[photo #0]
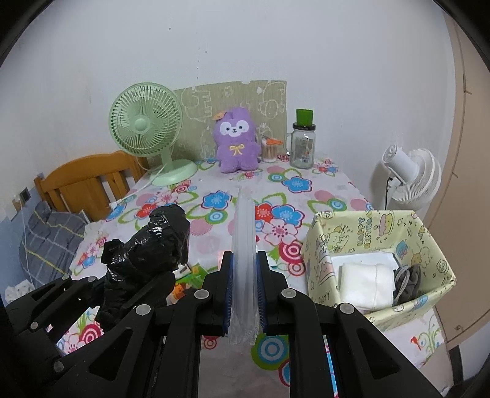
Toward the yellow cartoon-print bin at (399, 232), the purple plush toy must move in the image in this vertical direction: down.
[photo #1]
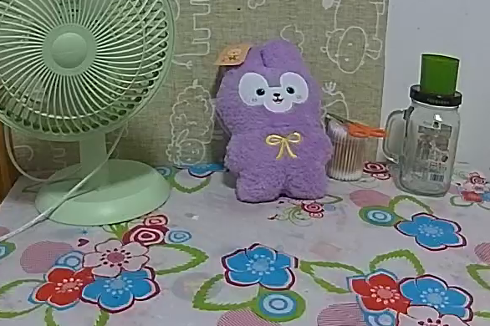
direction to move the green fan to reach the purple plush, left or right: right
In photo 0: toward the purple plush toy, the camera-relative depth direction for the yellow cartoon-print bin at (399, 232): farther
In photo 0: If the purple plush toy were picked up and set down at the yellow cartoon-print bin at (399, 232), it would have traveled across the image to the right.
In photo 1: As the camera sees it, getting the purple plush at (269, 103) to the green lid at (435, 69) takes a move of 215 mm right, 47 mm up and 34 mm back.
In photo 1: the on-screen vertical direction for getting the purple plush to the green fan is up
